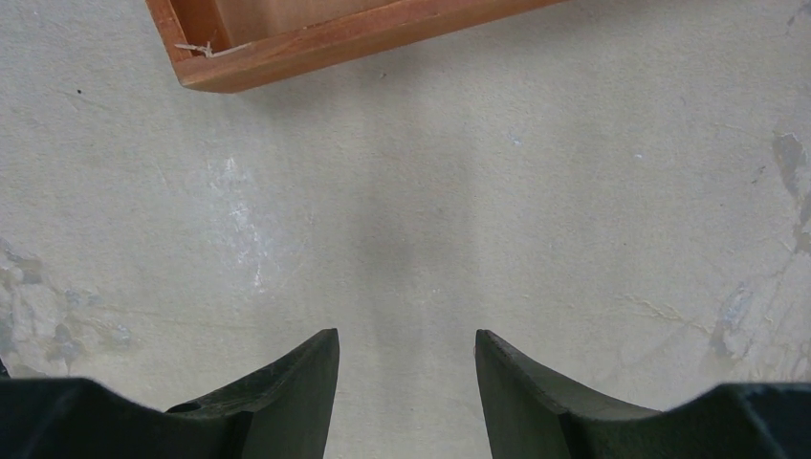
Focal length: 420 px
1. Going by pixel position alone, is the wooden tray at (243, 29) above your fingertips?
Yes.
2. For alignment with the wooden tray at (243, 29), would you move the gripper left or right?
Left.
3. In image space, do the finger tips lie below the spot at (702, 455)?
No.
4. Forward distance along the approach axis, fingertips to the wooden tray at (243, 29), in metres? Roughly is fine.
0.08 metres.
